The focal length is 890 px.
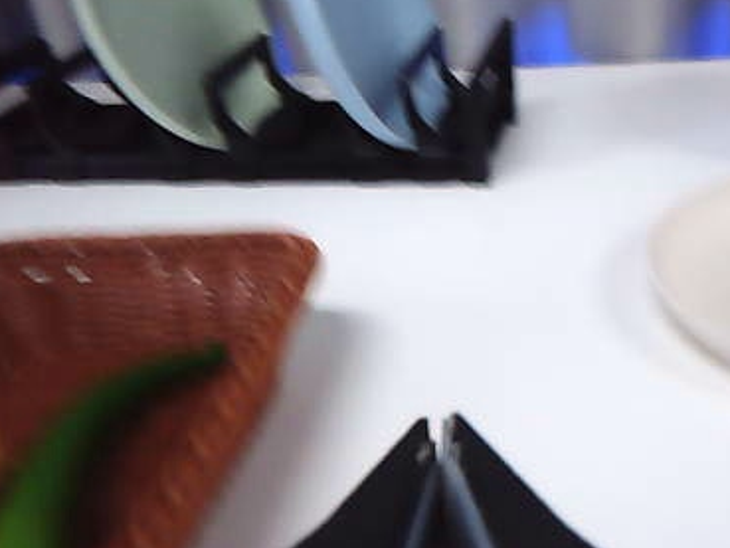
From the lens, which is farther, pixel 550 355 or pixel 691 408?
pixel 550 355

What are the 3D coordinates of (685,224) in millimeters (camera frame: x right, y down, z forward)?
(174, -27, 472)

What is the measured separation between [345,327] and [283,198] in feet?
0.578

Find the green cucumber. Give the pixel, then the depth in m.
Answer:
[70, 471], 0.349 m

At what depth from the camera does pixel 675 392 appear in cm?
39.1

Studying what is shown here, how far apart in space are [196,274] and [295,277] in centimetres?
7.0

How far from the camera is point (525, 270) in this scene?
50.0cm

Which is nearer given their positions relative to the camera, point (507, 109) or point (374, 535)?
point (374, 535)

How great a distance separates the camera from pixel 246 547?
1.168 feet

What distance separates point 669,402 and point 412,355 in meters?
0.128

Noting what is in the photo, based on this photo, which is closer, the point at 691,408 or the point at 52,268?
the point at 691,408

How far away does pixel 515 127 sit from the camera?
67.6 cm

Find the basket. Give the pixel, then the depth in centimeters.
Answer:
(169, 291), 45.5 centimeters

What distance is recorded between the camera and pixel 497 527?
9.4cm

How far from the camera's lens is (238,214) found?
61.7 cm

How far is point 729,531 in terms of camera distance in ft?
1.056

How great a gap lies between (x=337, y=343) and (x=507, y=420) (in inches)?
4.37

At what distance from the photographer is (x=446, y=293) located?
49.1 centimetres

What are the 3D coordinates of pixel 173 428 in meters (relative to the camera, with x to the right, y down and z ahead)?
(-0.084, 0.068, 0.402)
